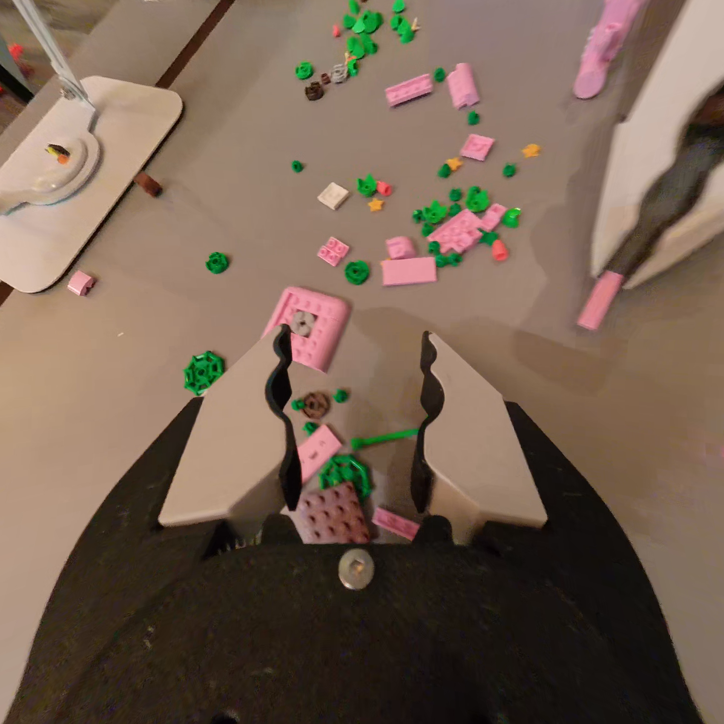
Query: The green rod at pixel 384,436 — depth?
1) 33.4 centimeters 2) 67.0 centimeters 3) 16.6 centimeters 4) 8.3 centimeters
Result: 3)
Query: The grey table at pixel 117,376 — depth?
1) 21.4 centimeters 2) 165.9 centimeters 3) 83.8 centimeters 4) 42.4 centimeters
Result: 1)
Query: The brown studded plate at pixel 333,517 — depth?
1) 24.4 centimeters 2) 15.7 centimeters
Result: 2)
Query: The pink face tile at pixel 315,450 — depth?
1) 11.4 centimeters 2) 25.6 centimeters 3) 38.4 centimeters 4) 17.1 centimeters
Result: 4)
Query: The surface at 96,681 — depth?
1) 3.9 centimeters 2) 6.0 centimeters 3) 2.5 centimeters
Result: 1)
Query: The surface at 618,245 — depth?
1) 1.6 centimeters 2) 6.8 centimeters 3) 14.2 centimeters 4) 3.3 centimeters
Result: 3)
